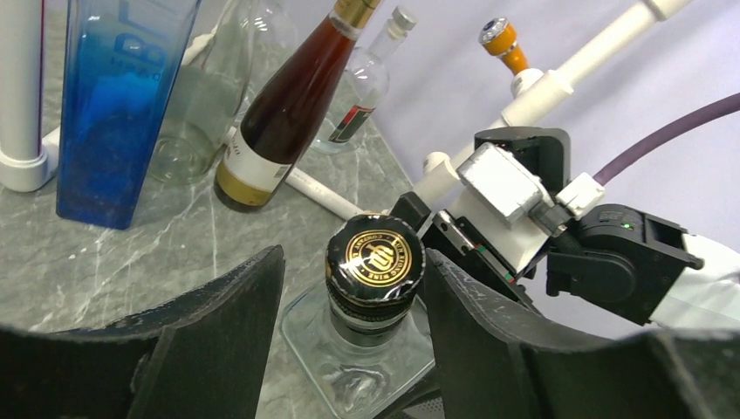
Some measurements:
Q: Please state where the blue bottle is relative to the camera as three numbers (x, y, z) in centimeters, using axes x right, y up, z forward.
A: (-14.3, 10.5, 22.0)
